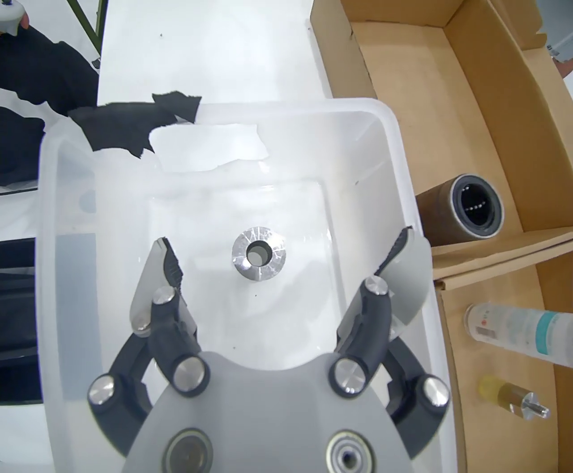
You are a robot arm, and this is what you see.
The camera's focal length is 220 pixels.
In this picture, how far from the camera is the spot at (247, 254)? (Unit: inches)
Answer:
6.0
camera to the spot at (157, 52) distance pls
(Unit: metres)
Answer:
0.228
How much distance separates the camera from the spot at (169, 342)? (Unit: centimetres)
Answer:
6.9
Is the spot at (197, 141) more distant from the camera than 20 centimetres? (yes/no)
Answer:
No.
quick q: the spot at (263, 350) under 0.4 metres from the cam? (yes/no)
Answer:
Yes.
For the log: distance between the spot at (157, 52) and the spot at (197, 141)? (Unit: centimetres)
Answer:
18.9
